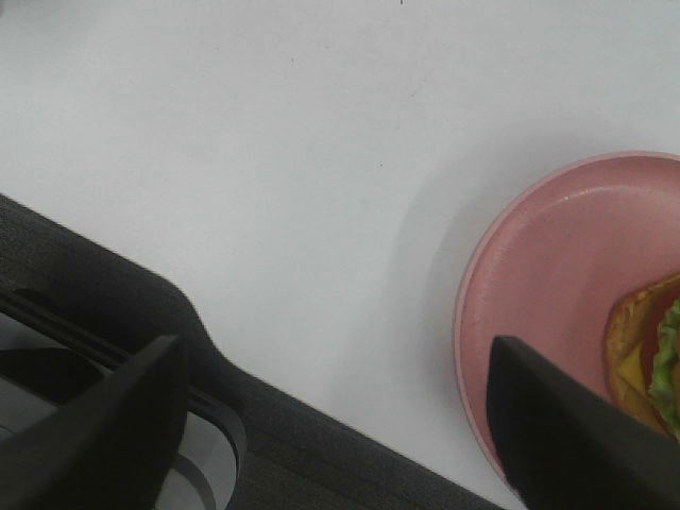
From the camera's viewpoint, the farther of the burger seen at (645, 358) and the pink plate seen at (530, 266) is the pink plate.
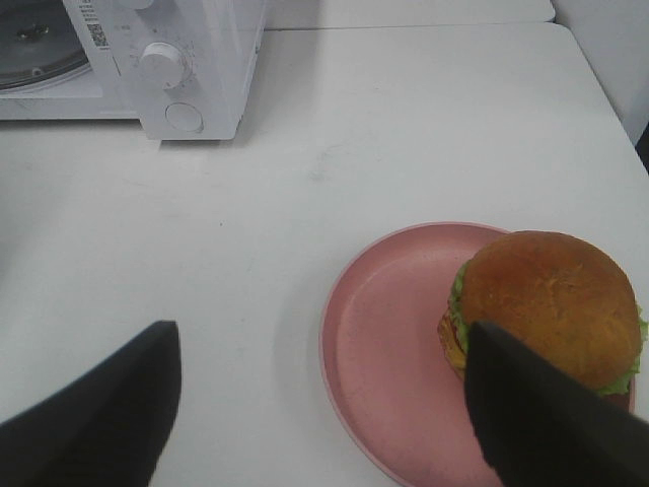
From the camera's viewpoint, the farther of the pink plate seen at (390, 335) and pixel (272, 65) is pixel (272, 65).
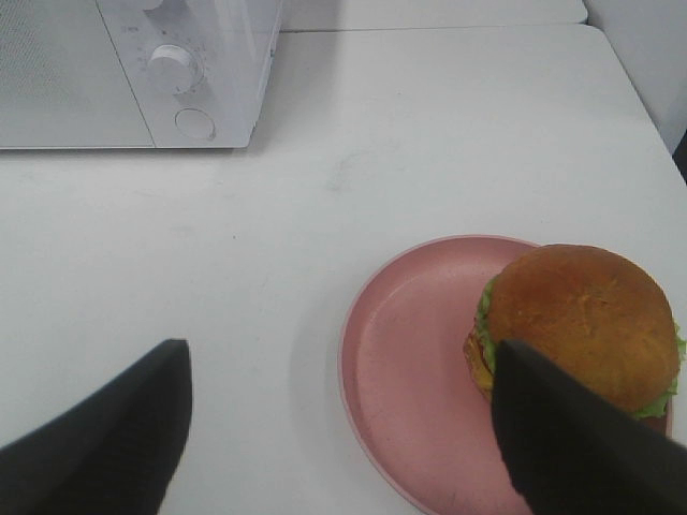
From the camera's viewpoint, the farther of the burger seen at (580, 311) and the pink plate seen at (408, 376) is the pink plate.
